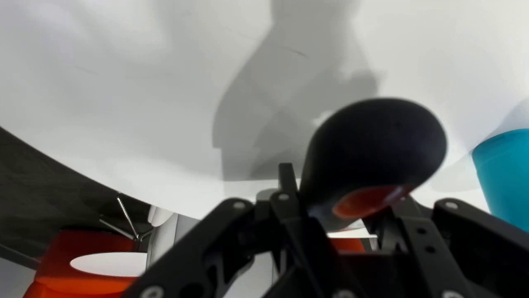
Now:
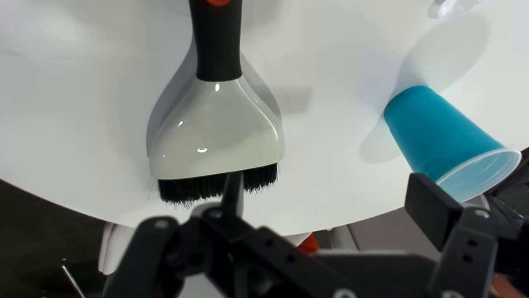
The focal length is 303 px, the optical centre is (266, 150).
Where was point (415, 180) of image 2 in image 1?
on the gripper
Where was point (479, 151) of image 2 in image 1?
out of view
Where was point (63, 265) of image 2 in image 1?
[117, 197]
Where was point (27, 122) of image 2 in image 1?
[99, 129]
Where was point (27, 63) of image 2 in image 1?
[103, 81]
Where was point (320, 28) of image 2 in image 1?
[427, 66]
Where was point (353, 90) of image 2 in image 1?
[444, 127]
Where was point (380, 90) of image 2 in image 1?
[477, 129]
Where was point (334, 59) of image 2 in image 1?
[432, 97]
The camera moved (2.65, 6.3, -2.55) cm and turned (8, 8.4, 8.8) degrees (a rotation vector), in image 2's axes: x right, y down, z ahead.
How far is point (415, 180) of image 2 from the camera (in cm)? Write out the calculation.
Same point in image 1: it moves with the camera, so can't triangulate
Depth by eye ≈ 15.0 cm
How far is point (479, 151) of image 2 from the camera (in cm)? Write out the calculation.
Same point in image 1: out of view, so can't triangulate
Depth by eye ≈ 26.6 cm
